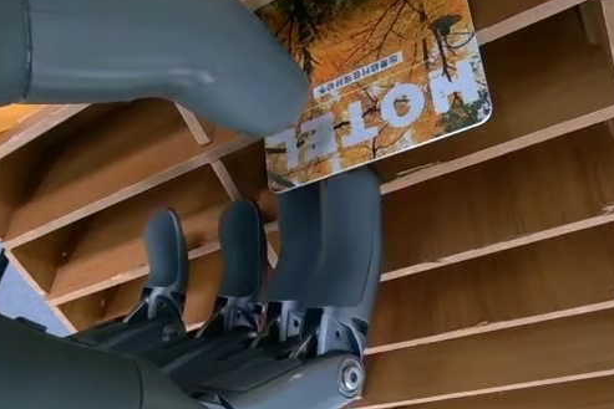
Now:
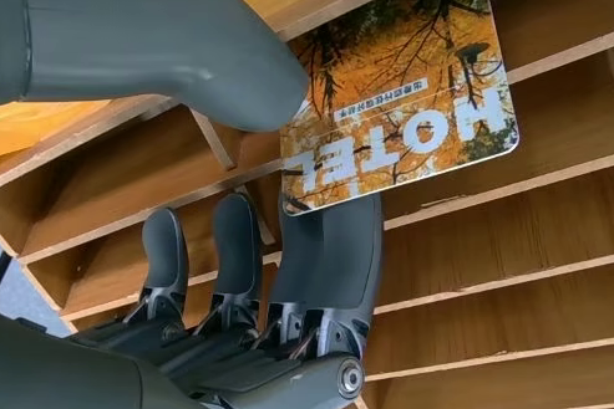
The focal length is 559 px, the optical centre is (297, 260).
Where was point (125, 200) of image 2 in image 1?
[105, 180]
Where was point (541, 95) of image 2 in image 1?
[511, 59]
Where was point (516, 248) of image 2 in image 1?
[494, 216]
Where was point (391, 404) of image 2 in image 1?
[378, 380]
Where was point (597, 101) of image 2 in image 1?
[569, 63]
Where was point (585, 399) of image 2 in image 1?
[569, 368]
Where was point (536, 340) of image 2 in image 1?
[517, 309]
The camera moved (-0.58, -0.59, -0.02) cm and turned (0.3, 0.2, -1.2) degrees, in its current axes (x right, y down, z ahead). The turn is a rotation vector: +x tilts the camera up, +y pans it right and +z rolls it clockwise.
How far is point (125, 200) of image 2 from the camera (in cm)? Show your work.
Same point in image 1: (105, 180)
Lens distortion: small
With the camera's turn undone = (105, 180) rotated by (-0.3, -0.2, 1.2) degrees = (105, 179)
Parallax in y = 179 − 200 = -21 px
Pixels from centre = 179 − 260 = -81 px
Depth = (focal length × move down − pixels from centre × move ahead) / parallax = (559 × (-0.59) − (-81) × (-0.02)) / (-21) = (-329.81 − 1.62) / (-21) = -331.43 / (-21) = 15.8 cm
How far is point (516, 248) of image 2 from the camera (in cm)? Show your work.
Same point in image 1: (494, 216)
Lens distortion: small
With the camera's turn undone = (494, 216) rotated by (-0.3, -0.2, 1.2) degrees = (493, 223)
Parallax in y = 223 − 248 = -25 px
Pixels from centre = 223 − 260 = -37 px
Depth = (focal length × move down − pixels from centre × move ahead) / parallax = (559 × (-0.59) − (-37) × (-0.02)) / (-25) = (-329.81 − 0.74) / (-25) = -330.55 / (-25) = 13.2 cm
